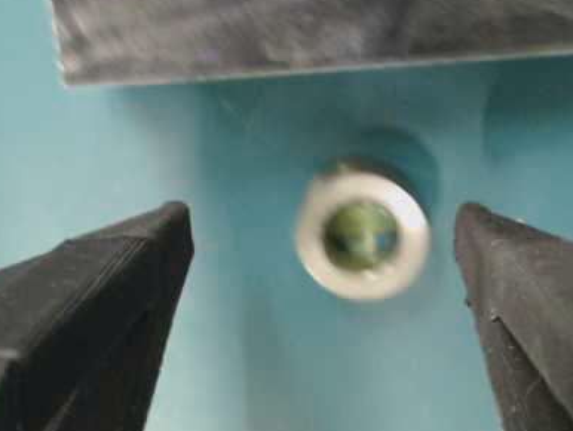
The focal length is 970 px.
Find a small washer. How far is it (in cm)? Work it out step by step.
Position in the image: (361, 234)
Endpoints: (302, 210), (426, 259)
Size in pixels = √((426 - 302)² + (259 - 210)²) = 133 px
Actual size ≈ 2.6 cm
Depth = focal length × actual size / size in pixels = 970 × 2.6 / 133 = 19.0 cm
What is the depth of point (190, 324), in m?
0.200
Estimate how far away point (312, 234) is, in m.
0.185
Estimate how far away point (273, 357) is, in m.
0.202
